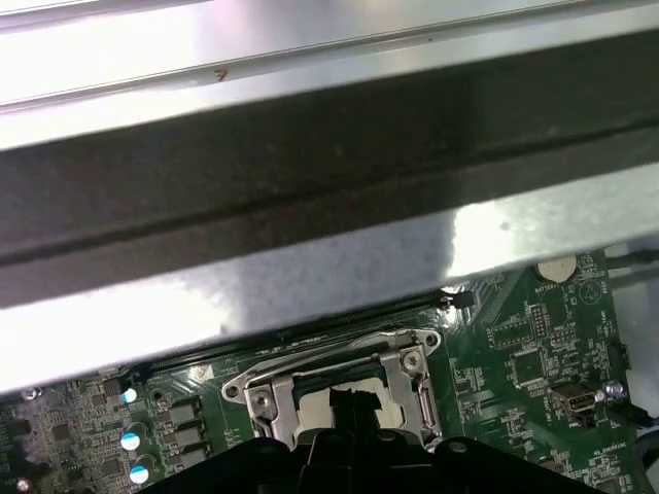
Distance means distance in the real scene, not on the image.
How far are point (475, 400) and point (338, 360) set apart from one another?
72 mm

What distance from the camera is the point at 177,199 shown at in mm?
33

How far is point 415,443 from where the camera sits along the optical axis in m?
0.11

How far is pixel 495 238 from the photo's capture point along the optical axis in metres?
0.04

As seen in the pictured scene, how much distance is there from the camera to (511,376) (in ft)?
0.66

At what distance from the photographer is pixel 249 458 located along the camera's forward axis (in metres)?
0.10

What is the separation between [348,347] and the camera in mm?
186

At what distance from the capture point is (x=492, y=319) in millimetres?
197

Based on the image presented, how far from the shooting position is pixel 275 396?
18.2 centimetres

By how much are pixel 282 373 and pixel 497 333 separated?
0.10 metres

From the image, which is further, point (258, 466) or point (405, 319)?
point (405, 319)

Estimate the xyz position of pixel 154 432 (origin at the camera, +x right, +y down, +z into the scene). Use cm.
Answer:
(-7.8, 8.1, 18.2)

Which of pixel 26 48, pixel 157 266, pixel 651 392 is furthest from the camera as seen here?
pixel 651 392

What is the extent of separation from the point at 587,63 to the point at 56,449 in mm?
226

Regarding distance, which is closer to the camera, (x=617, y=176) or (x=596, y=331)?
(x=617, y=176)

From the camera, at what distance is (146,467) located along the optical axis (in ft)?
0.58

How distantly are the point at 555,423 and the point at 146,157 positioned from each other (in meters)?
0.23

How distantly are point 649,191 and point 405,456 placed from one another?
85 millimetres

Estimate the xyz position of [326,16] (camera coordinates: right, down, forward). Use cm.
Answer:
(0.0, -11.9, 20.3)

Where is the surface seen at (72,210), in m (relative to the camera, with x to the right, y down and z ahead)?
(-0.020, -0.003, 0.032)

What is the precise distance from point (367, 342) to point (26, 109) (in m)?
0.19

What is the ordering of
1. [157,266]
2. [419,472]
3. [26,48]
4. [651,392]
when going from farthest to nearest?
[651,392], [26,48], [419,472], [157,266]
